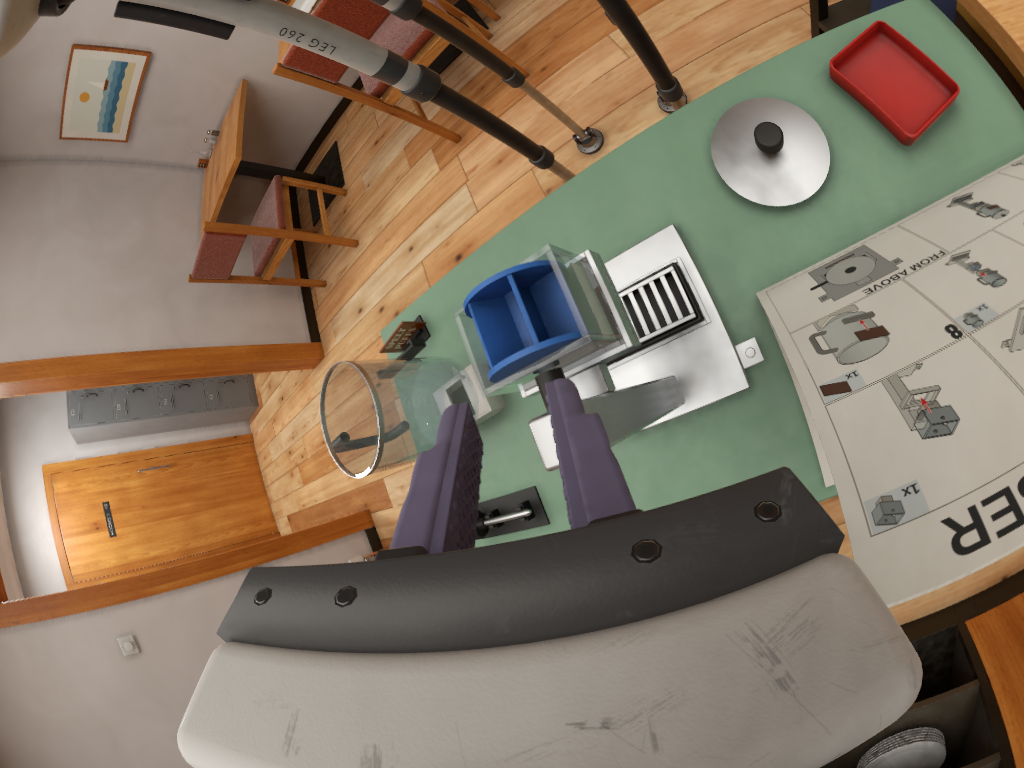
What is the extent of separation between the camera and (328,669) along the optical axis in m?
0.04

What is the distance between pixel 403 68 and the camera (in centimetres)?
45.1

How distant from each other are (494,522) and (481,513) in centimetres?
3.5

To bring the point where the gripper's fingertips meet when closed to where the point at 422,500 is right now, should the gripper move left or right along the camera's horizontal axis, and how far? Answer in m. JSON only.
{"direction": "left", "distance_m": 0.024}

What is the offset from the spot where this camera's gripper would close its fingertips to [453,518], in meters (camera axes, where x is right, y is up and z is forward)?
(-0.015, -0.022, -0.055)

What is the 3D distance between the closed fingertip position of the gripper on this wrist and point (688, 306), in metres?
0.26

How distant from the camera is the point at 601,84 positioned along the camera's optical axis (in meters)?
1.11

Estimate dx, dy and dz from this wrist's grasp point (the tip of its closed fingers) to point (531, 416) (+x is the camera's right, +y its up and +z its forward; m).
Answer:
(0.023, -0.027, 0.331)

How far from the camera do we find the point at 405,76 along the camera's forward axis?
464 millimetres

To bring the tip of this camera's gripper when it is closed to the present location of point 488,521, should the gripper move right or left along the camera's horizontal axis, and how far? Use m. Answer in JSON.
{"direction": "left", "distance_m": 0.031}

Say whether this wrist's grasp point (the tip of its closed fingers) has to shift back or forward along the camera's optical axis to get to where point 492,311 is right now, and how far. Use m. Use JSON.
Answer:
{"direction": "forward", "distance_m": 0.067}

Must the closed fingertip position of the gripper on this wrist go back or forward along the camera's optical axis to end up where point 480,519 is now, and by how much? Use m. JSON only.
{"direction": "forward", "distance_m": 0.360}

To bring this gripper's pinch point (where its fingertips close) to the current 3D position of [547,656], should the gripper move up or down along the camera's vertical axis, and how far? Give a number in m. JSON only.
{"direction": "down", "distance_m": 0.023}

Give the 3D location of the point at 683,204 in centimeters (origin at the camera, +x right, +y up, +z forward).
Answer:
(17.1, 17.9, 35.2)

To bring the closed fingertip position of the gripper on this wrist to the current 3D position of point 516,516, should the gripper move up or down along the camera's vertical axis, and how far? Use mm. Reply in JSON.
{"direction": "down", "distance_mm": 149}

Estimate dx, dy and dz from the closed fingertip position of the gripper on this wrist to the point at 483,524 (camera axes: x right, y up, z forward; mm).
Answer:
(-37, -171, 353)

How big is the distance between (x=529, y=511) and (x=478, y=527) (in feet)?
0.29

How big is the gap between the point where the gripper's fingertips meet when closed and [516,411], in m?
0.34

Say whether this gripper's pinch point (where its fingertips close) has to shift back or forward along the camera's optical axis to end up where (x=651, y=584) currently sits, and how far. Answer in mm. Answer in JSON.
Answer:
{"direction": "back", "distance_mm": 103}
